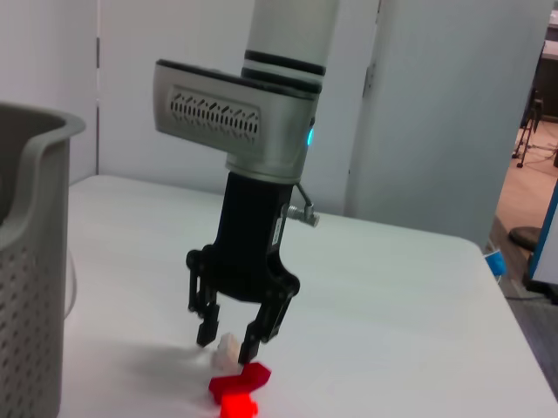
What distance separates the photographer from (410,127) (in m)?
0.80

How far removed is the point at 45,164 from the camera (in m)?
0.26

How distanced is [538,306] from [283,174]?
2329mm

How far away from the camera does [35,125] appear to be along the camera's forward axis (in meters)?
0.32

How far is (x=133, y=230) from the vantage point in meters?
0.66

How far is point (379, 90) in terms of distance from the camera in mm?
781

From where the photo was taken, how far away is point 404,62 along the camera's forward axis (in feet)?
2.51

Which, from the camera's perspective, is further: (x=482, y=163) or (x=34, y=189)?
(x=482, y=163)

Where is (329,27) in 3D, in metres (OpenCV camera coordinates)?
(0.033, -0.109, 0.313)

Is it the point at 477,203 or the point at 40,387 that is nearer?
the point at 40,387

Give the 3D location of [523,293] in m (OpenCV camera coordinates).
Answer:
(1.127, 0.363, 2.412)

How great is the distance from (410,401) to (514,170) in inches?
183.06

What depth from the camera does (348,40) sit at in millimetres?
759

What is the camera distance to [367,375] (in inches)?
17.01

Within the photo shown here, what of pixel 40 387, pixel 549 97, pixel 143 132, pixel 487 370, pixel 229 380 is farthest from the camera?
pixel 549 97

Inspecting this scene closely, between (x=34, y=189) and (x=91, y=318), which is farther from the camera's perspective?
(x=91, y=318)

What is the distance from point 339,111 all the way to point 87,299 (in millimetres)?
468

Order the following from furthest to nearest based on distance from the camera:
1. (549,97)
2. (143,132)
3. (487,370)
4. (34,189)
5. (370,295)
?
(549,97) > (143,132) > (370,295) > (487,370) > (34,189)

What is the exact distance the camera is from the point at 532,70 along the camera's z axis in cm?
75.9

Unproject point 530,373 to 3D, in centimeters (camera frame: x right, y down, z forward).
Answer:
(22.4, 14.0, 46.6)

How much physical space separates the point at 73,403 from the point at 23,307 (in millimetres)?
125

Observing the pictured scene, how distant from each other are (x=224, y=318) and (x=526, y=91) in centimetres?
56.6

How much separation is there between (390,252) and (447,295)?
116 millimetres
